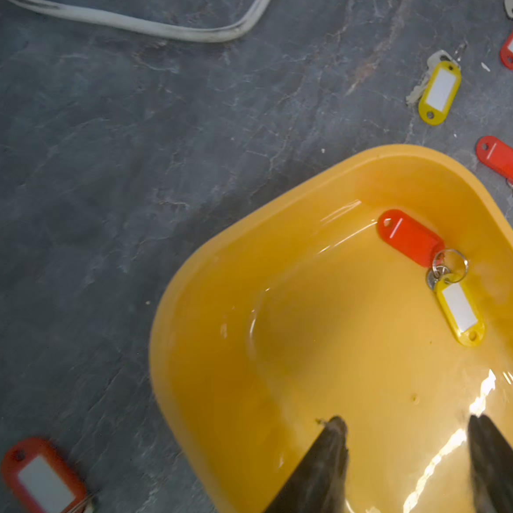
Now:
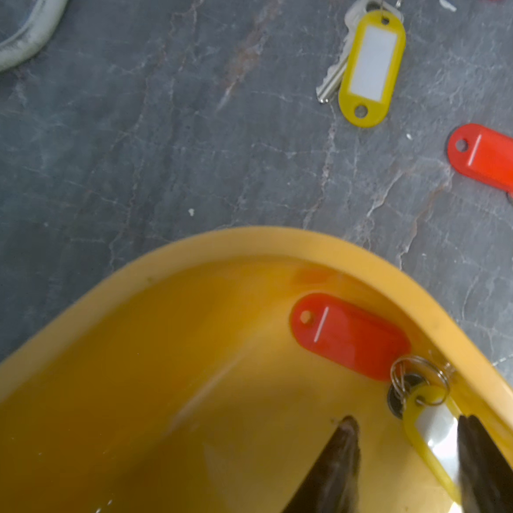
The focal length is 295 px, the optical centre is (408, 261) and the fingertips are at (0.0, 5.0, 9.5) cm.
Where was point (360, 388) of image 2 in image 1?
[412, 270]
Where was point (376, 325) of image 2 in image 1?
[427, 233]
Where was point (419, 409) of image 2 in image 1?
[445, 285]
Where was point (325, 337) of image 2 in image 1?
[397, 236]
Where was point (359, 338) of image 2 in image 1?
[416, 240]
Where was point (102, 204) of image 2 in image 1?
[269, 134]
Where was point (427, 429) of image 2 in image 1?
[448, 297]
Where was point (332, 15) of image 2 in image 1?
[419, 57]
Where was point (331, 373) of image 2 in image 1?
[397, 259]
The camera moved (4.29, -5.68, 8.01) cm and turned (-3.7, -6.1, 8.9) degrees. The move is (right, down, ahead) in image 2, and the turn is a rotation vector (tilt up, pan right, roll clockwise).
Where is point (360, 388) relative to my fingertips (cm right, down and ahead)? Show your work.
Same point in image 1: (412, 270)
Lens distortion: small
With the camera's turn undone = (412, 270) rotated by (3.7, 6.1, -8.9) degrees = (443, 248)
Shift in y = 248 - 388 = -140 px
Pixels from centre = 248 - 261 = -13 px
Depth = (focal length * move down - pixels from centre * move ahead) / shift = (295 * (-5.68) - (-13) * 8.01) / (-140) = (-1675.6 - (-104.13)) / (-140) = -1571.47 / (-140) = 11.2 cm
Right of the camera ~ -1.8 cm
Down from the camera ~ 4.6 cm
From the fingertips = (right, down, depth) - fingertips = (-1.8, 4.6, 11.2) - (0.0, 5.0, 9.5) = (-1.8, -0.4, 1.7) cm
Between the fingers? no
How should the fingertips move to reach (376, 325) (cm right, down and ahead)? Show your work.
Same point in image 1: (427, 233)
Lens distortion: small
With the camera's turn undone = (427, 233) rotated by (3.7, 6.1, -8.9) degrees = (453, 208)
Shift in y = 208 - 325 = -117 px
Pixels from centre = 208 - 261 = -53 px
Depth = (focal length * move down - pixels from centre * move ahead) / shift = (295 * (-5.68) - (-53) * 8.01) / (-117) = (-1675.6 - (-424.53)) / (-117) = -1251.07 / (-117) = 10.7 cm
Right of the camera ~ -1.1 cm
Down from the camera ~ 2.2 cm
From the fingertips = (right, down, depth) - fingertips = (-1.1, 2.2, 10.7) - (0.0, 5.0, 9.5) = (-1.1, -2.8, 1.2) cm
Between the fingers? no
